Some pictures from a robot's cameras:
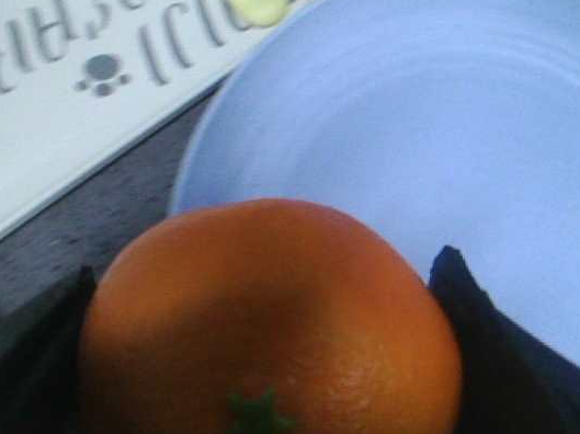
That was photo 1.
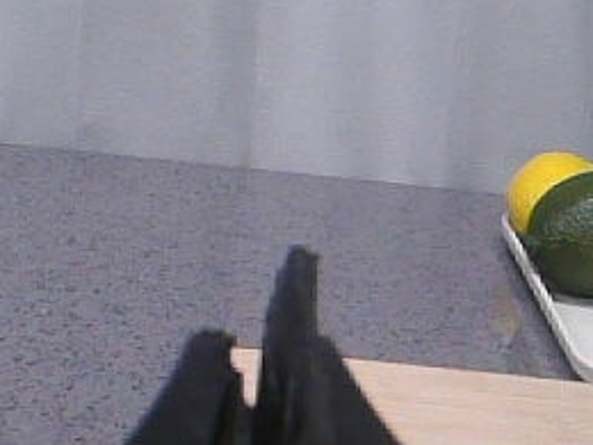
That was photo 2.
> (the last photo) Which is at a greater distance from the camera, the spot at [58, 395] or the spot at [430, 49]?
spot at [430, 49]
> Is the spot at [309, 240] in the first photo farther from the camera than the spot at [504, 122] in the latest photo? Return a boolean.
False
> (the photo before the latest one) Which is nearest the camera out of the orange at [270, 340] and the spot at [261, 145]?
orange at [270, 340]
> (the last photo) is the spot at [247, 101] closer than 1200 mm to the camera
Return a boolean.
True
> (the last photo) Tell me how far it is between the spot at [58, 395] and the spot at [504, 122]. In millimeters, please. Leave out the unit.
463
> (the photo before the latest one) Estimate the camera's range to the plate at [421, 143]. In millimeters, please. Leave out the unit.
215
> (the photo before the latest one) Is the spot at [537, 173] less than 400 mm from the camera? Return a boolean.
True
